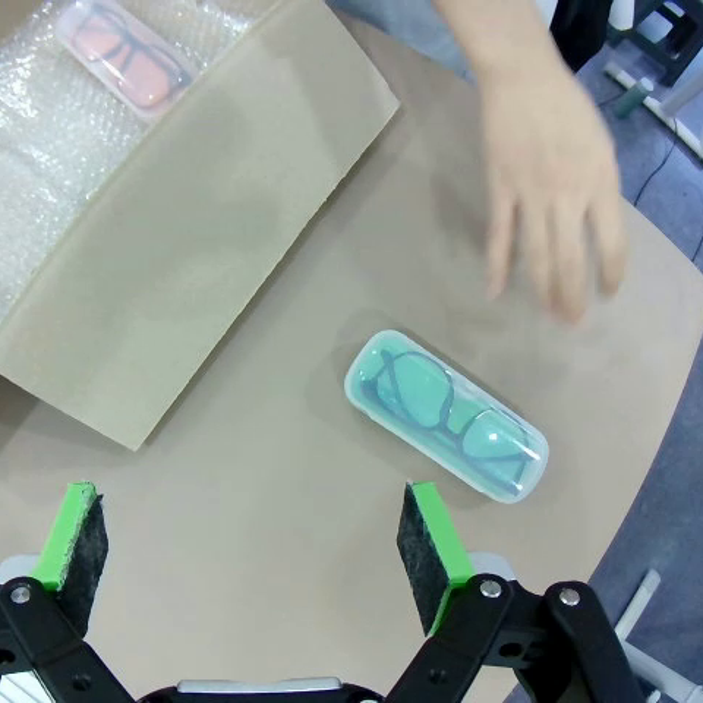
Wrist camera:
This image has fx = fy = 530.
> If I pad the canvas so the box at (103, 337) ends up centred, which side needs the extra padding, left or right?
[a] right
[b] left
b
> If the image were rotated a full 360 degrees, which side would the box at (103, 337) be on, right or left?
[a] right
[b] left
b
